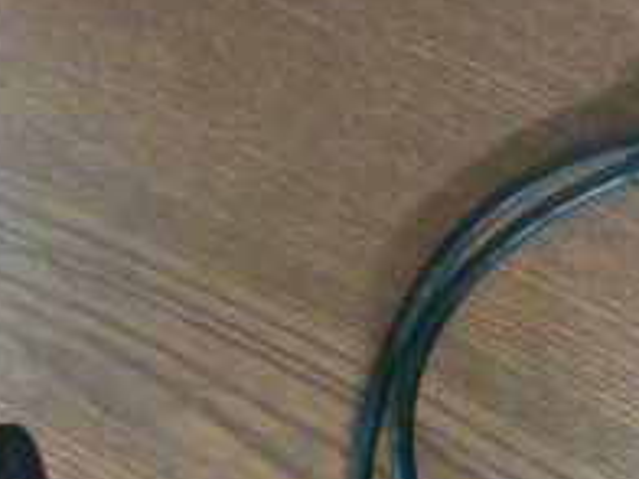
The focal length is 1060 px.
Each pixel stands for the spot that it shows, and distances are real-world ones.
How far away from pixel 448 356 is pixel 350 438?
1.20 inches

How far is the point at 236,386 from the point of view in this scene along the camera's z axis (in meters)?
0.274

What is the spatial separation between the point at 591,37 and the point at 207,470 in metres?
0.141

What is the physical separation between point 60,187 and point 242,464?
0.082m

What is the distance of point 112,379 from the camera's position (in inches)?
11.08

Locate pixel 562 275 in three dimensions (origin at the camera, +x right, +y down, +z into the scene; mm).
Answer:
(59, 9, 254)

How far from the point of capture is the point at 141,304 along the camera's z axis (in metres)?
0.280

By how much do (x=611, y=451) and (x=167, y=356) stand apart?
0.110 metres

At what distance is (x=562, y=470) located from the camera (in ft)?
0.833

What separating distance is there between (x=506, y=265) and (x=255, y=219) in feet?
0.207

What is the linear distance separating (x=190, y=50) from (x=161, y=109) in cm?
1.6

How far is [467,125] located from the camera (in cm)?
25.9

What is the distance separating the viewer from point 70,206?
284 mm

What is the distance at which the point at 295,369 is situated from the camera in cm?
27.0

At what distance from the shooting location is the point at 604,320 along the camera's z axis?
0.251m

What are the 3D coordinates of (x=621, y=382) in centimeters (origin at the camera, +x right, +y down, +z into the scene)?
(7.2, 3.5, 25.0)

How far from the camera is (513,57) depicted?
0.256 metres

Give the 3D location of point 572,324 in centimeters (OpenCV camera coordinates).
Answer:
(6.1, 2.1, 25.3)
